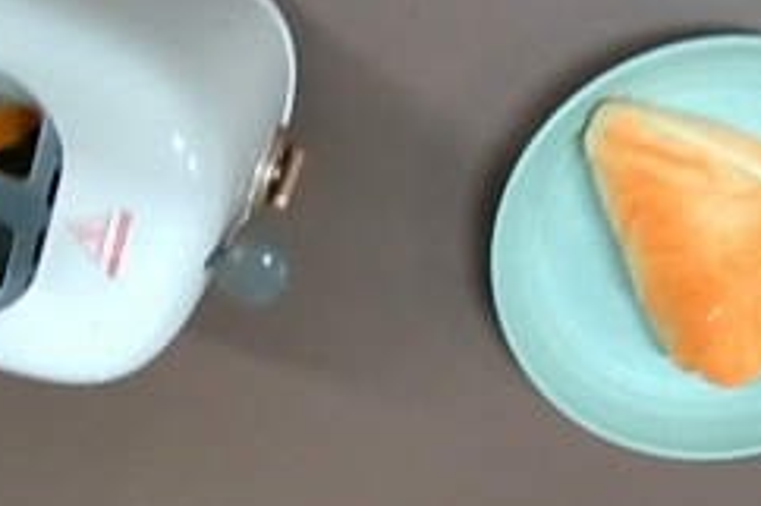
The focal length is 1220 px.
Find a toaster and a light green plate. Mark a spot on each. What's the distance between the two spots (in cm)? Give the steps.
Toaster: at (61, 265), depth ≈ 40.1 cm
Light green plate: at (577, 334), depth ≈ 57.8 cm
Gap in the image plane ≈ 19.5 cm
Depth gap = 57.8 - 40.1 = 17.7 cm
Distance = √(gap in the image plane² + depth gap²) = √(19.5² + 17.7²) = 26.3 cm
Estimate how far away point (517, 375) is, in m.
0.60
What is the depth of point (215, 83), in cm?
40.8
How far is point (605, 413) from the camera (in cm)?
58.4
